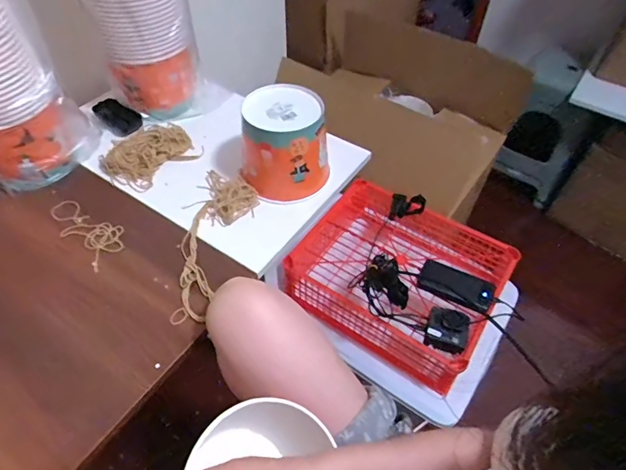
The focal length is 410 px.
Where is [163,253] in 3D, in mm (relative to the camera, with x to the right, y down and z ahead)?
(-234, 29, 644)

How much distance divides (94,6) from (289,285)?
0.686m

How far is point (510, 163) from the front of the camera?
6.336 feet

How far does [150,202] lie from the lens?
703 millimetres

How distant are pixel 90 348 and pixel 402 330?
60.6 cm

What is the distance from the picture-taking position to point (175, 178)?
2.455ft

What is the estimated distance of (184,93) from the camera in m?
0.840

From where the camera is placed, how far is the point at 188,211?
0.694 metres

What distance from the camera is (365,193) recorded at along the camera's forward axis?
1.154 m

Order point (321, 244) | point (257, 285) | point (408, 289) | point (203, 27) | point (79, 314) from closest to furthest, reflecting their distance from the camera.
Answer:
point (257, 285)
point (79, 314)
point (408, 289)
point (321, 244)
point (203, 27)

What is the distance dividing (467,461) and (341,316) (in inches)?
23.49

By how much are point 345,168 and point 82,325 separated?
0.531 m

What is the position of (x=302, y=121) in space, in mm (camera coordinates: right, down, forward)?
(-16, -177, 641)

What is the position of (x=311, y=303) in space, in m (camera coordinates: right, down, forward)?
(-0.003, 0.173, 1.037)

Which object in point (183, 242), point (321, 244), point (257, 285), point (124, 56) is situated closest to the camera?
point (257, 285)

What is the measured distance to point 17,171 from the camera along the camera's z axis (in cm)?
68.4

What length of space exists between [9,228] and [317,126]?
1.716ft

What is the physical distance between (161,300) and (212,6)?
1.056 metres

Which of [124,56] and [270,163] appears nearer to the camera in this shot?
[270,163]

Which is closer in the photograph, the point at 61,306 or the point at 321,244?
the point at 61,306

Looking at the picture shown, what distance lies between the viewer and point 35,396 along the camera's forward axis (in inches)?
19.88

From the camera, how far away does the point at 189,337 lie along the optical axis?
0.547 m

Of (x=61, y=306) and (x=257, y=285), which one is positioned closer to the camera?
(x=257, y=285)
